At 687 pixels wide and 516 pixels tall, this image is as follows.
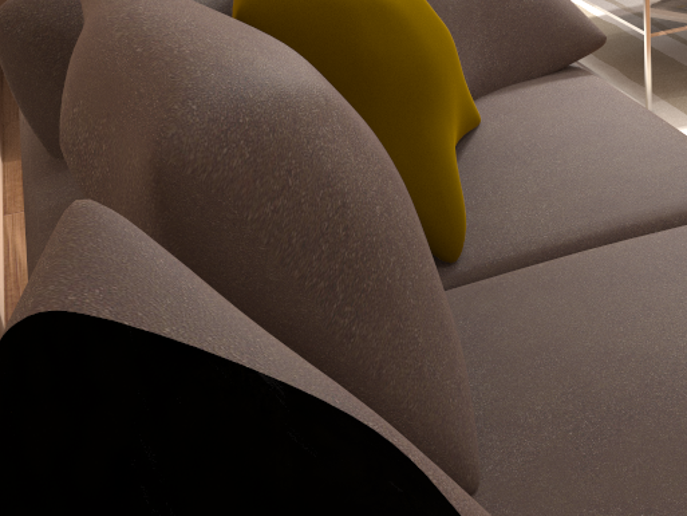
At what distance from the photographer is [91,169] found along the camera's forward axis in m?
1.37

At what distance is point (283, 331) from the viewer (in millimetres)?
1330

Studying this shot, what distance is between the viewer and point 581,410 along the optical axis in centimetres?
154

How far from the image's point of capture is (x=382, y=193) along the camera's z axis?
4.87 feet

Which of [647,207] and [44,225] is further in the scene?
[647,207]

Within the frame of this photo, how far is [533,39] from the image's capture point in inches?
103

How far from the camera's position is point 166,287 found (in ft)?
3.13

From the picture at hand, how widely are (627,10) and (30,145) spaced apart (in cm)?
244

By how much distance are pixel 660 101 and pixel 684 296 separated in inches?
89.3

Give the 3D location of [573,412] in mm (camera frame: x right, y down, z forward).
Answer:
(298, 198, 1537)

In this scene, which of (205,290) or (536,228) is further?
(536,228)

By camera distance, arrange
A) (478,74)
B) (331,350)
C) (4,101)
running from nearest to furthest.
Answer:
(331,350), (478,74), (4,101)

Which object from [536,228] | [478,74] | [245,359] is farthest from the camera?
[478,74]

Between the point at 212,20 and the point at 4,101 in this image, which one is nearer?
the point at 212,20

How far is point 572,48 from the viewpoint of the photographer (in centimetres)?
267

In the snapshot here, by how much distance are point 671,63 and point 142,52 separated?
10.4 ft

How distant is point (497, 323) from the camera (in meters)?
1.77

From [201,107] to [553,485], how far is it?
618mm

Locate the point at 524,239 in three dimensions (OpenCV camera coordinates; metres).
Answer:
(0.31, -0.03, 2.00)

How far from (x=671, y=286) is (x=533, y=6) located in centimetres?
106

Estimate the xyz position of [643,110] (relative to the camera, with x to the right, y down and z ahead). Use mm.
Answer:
(624, -306, 2430)

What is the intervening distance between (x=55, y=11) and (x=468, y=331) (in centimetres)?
84

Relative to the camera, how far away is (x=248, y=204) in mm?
1249
